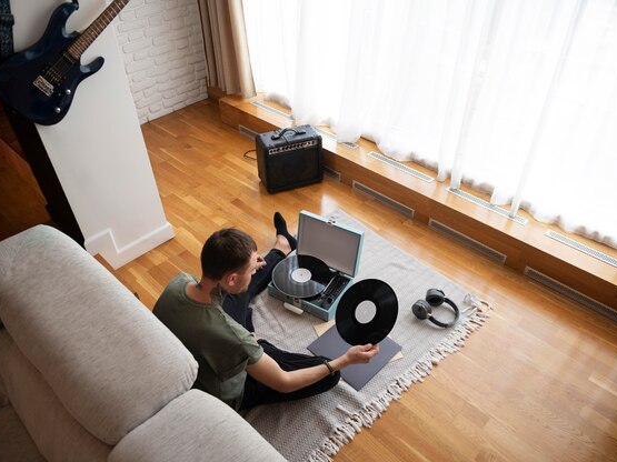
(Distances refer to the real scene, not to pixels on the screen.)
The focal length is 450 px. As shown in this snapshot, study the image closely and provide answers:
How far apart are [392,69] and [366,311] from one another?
1508 mm

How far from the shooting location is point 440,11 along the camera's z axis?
227cm

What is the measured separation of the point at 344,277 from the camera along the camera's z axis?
2.10 meters

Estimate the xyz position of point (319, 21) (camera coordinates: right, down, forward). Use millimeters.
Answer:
(68, -1274, 2759)

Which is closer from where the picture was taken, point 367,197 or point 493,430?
point 493,430

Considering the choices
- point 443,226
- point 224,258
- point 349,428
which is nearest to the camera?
point 224,258

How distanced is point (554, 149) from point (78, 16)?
82.4 inches

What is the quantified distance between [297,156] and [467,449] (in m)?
1.78

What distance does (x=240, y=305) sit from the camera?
1.96 meters

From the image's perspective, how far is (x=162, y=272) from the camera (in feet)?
7.51

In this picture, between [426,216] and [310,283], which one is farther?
[426,216]

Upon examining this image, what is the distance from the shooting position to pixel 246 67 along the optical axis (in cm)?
334

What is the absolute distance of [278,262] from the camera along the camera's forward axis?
2.22 meters

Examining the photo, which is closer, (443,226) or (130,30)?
(443,226)

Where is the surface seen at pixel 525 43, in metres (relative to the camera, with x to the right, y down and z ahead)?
(0.95, -0.82, 1.99)

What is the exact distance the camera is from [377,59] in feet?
8.49

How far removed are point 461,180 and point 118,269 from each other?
6.28 feet

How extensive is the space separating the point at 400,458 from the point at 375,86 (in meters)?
2.01

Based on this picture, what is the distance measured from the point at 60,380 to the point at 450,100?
209cm

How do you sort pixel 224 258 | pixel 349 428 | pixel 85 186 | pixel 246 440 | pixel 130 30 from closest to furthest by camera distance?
pixel 246 440
pixel 224 258
pixel 349 428
pixel 85 186
pixel 130 30

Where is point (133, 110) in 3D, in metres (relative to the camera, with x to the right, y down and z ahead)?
(-0.77, -0.54, 2.01)

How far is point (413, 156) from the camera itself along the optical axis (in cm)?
277

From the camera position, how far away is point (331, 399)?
1740 mm
